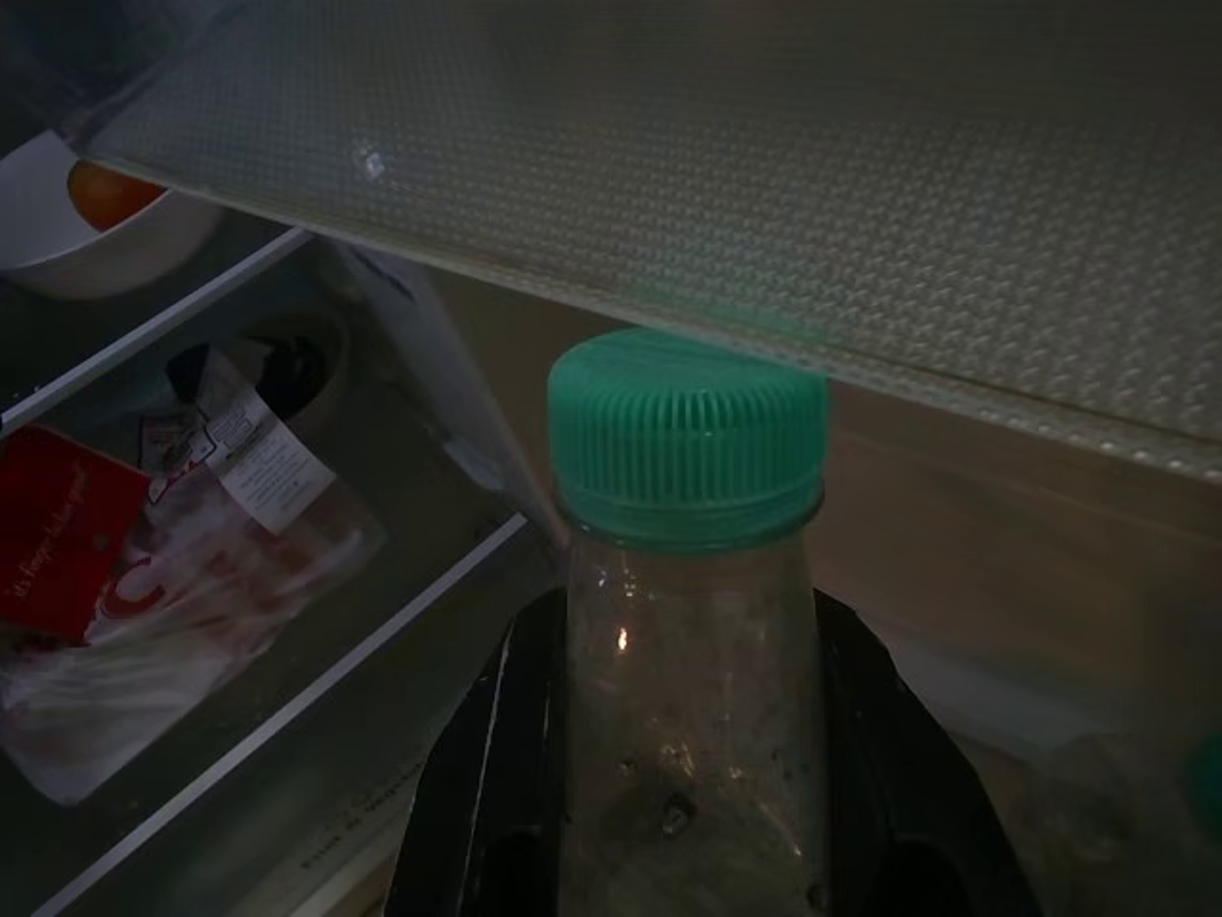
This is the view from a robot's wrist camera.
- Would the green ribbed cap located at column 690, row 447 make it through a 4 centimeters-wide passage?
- yep
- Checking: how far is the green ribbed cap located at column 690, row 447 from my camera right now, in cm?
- 7.2 centimeters
